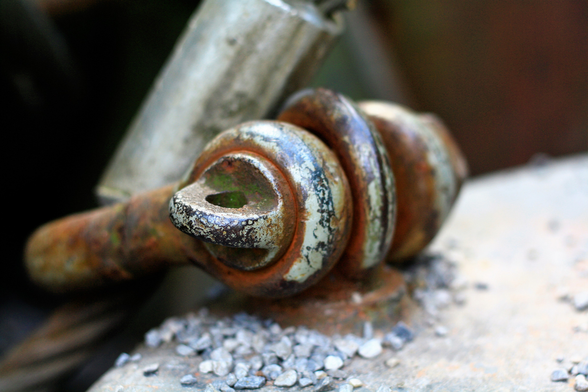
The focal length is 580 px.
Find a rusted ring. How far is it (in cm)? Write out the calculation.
Pixel: (357, 169)
Opposite edges: (320, 88), (383, 259)
Apparent size = sqrt((383 - 320)**2 + (259 - 88)**2) = 182 px
Physical size ~ 5.2 cm
Distance from the camera = focal length * physical size / apparent size = 580 * 5.2 / 182 = 16.6 cm
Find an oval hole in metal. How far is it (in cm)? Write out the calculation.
Pixel: (228, 199)
Opposite edges: (205, 199), (246, 199)
Apparent size = 246 - 205 = 41 px
Physical size ~ 1.1 cm
Distance from the camera = focal length * physical size / apparent size = 580 * 1.1 / 41 = 15.6 cm
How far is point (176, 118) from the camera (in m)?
0.205
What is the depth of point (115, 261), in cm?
18.8
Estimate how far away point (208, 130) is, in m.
0.204
